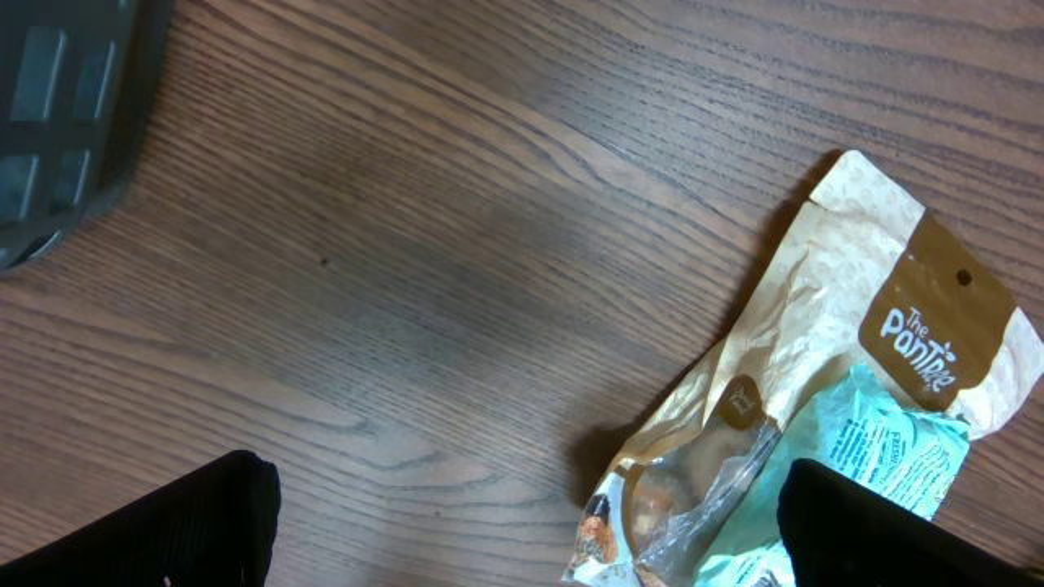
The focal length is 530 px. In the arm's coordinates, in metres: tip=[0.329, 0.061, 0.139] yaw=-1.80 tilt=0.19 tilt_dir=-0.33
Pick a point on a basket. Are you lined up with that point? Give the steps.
Basket: pixel (66, 131)
Spot straight below the gripper: (514, 285)
Gap right in the image ≈ -0.146 m
Gap up in the image ≈ 0.062 m
Image right, in the arm's axes = (cos(yaw), sin(yaw)) = (cos(-1.80), sin(-1.80)) = (-0.227, -0.974)
Image up, in the arm's axes = (-sin(yaw), cos(yaw)) = (0.974, -0.227)
Move = gap right · image right + gap up · image up = -0.146 · (-0.227, -0.974) + 0.062 · (0.974, -0.227) = (0.094, 0.128) m
New position = tip + move = (0.329, 0.061) + (0.094, 0.128) = (0.423, 0.189) m
Distance to move = √(0.094² + 0.128²) = 0.159 m
Lined up (within 0.02 m)? 0.159 ≥ 0.02, so no
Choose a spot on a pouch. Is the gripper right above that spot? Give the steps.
Pouch: pixel (816, 375)
Spot straight below the gripper: (514, 285)
Gap right in the image ≈ 0.118 m
Gap up in the image ≈ -0.025 m
Image right, in the arm's axes = (cos(yaw), sin(yaw)) = (cos(-1.80), sin(-1.80)) = (-0.227, -0.974)
Image up, in the arm's axes = (-sin(yaw), cos(yaw)) = (0.974, -0.227)
Move = gap right · image right + gap up · image up = 0.118 · (-0.227, -0.974) + (-0.025) · (0.974, -0.227) = (-0.051, -0.109) m
New position = tip + move = (0.329, 0.061) + (-0.051, -0.109) = (0.278, -0.048) m
Distance to move = √((-0.051)² + (-0.109)²) = 0.120 m
Lined up (within 0.02 m)? 0.120 ≥ 0.02, so no
